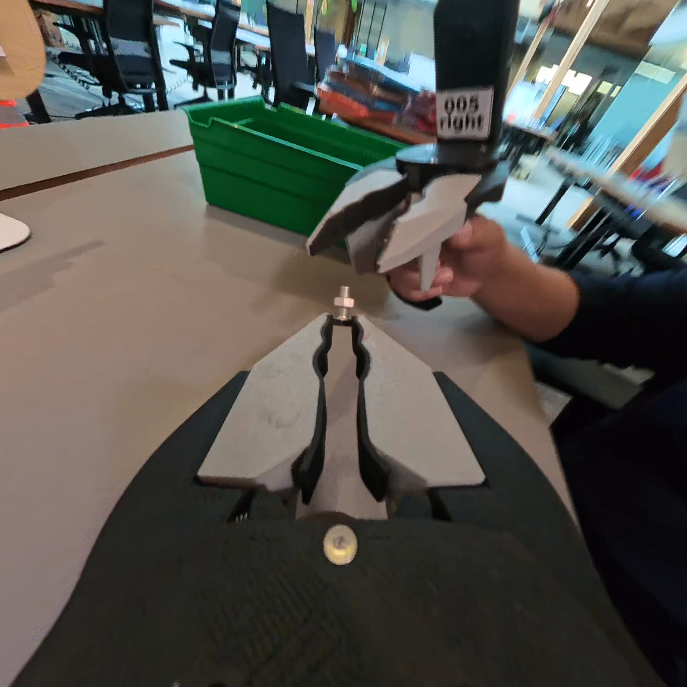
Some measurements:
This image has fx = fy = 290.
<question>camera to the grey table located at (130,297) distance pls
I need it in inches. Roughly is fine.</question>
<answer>10 in</answer>
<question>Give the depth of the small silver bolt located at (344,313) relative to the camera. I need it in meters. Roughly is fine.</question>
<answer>0.14 m</answer>
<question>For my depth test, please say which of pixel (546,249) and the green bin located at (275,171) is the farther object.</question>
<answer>pixel (546,249)</answer>
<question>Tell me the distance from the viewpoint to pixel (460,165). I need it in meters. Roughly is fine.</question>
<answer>0.19 m</answer>
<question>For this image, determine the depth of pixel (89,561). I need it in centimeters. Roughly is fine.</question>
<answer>5 cm</answer>
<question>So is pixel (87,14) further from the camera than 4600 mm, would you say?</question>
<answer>no</answer>
